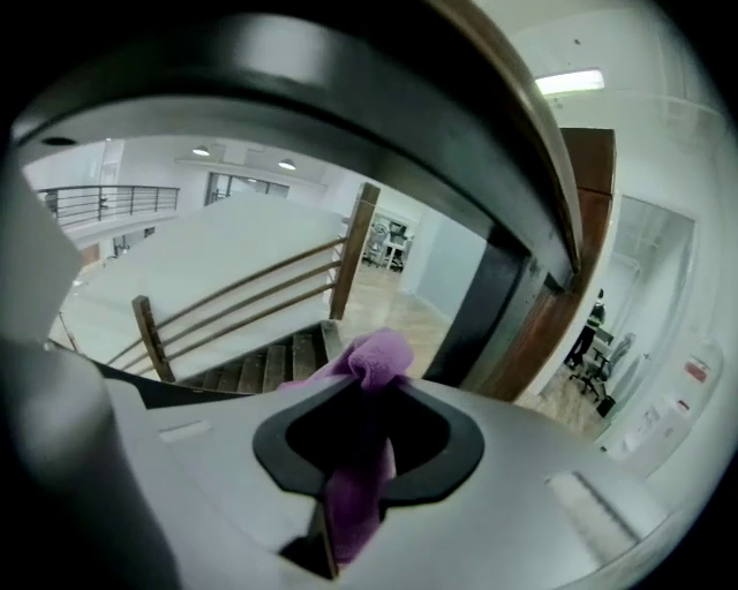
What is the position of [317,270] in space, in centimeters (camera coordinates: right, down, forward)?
(-46.7, -16.7, 141.2)

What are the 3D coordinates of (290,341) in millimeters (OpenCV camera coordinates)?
(-771, 481, 1479)

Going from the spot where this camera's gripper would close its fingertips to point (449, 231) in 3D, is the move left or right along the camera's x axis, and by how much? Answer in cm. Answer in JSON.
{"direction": "right", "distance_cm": 127.3}

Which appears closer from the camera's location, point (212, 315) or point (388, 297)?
point (212, 315)

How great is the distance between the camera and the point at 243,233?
3.657 ft

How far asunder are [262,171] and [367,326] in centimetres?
644.1

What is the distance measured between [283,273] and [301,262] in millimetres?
181

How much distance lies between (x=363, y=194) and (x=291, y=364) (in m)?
1.503

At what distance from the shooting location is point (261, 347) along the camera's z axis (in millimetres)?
1426

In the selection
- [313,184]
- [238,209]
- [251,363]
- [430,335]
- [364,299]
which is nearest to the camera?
[238,209]

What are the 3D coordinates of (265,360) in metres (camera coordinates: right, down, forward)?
(-1.005, 0.659, 1.404)

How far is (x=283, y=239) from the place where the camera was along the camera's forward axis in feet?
4.083

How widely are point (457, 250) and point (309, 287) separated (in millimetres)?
2208

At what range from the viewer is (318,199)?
5836mm

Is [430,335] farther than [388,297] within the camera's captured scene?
No

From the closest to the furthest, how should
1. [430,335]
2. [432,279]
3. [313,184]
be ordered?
[430,335] → [432,279] → [313,184]

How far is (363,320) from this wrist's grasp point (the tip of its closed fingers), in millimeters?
1730

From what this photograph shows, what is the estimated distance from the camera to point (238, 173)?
4282 mm

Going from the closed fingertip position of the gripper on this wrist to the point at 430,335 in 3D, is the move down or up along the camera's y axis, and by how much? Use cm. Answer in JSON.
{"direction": "down", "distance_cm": 48.7}

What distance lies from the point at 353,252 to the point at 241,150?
17.722 ft

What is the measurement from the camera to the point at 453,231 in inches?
101.23

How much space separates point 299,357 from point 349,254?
931 millimetres

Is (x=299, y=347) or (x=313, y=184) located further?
(x=313, y=184)

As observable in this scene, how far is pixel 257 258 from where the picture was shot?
3.988ft

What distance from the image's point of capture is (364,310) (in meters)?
2.045

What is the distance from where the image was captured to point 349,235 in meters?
1.327

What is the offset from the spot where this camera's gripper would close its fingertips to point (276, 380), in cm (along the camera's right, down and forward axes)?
(-73.4, 64.4, 102.7)
